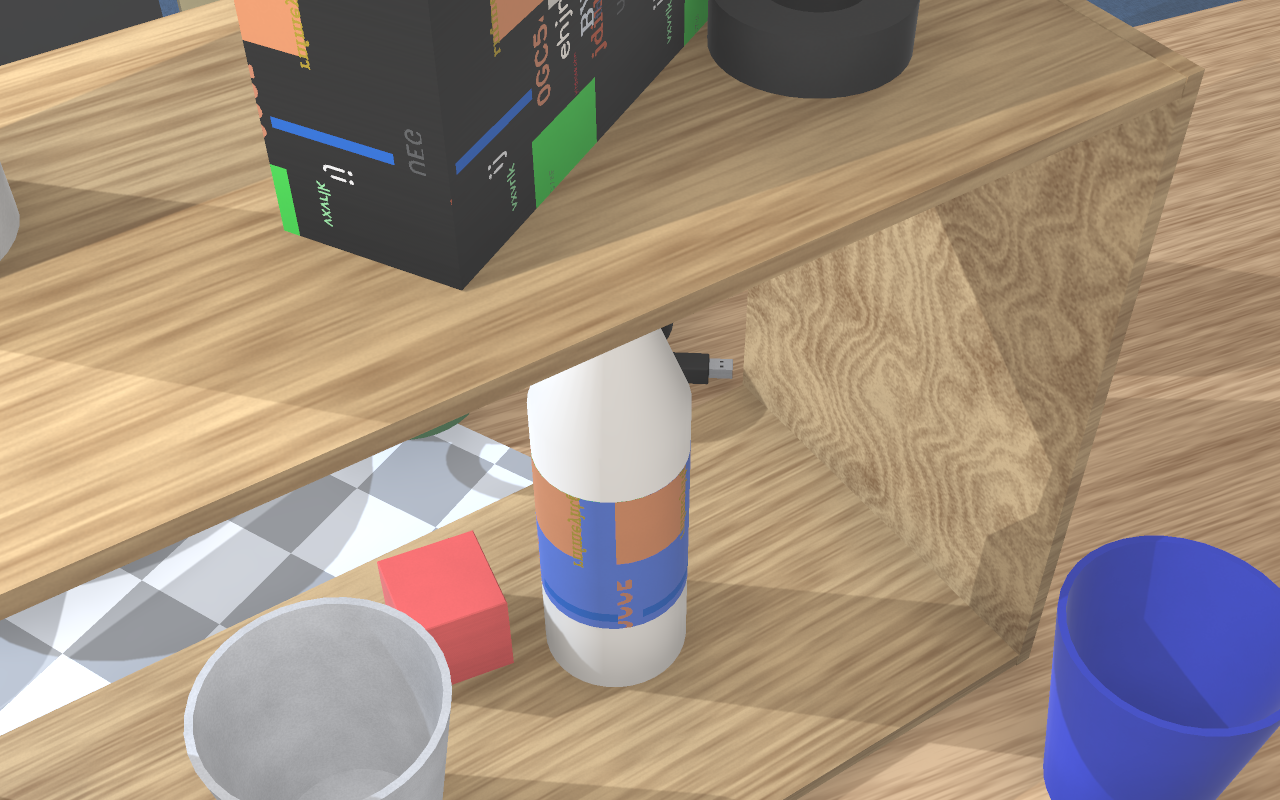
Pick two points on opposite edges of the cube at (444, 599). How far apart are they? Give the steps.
True span ≈ 5.8 cm
Endpoints: (425, 546), (472, 677)
Span in pixels = sqrt((472 - 425)^2 + (677 - 546)^2) = 139 px
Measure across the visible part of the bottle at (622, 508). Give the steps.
True span ≈ 5.7 cm
Endpoints: (536, 515), (688, 503)
Span in pixels = sqrt((688 - 536)^2 + (515 - 503)^2) = 152 px
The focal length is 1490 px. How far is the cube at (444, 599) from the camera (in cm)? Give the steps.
Depth = focal length * true span / span in pixels = 1490 * 5.8 / 139 = 62.2 cm
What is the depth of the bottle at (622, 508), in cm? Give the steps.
Depth = focal length * true span / span in pixels = 1490 * 5.7 / 152 = 55.9 cm
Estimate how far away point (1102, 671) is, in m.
0.591
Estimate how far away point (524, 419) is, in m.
0.739
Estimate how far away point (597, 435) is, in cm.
51.5
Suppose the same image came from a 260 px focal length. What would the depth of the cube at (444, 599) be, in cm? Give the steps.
Depth = focal length * true span / span in pixels = 260 * 5.8 / 139 = 10.8 cm
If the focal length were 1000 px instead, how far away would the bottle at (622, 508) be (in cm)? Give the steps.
Depth = focal length * true span / span in pixels = 1000 * 5.7 / 152 = 37.5 cm
